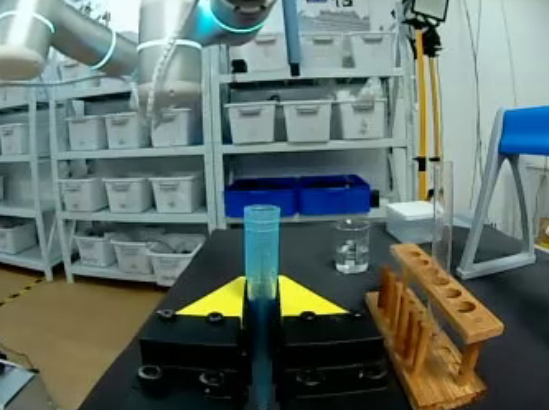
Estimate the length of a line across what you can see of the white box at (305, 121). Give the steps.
Physical span ≈ 24.0 cm
Endpoints: (286, 121), (328, 121)
Span in pixels = 328 − 286 = 42 px
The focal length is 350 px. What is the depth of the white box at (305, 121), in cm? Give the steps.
Distance = focal length × physical span ÷ span in pixels = 350 × 24.0 ÷ 42 = 200.0 cm
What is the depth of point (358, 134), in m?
1.947
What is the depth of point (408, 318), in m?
0.306
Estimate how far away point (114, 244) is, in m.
2.132
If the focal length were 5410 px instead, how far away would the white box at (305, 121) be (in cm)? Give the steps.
Distance = focal length × physical span ÷ span in pixels = 5410 × 24.0 ÷ 42 = 3091.4 cm
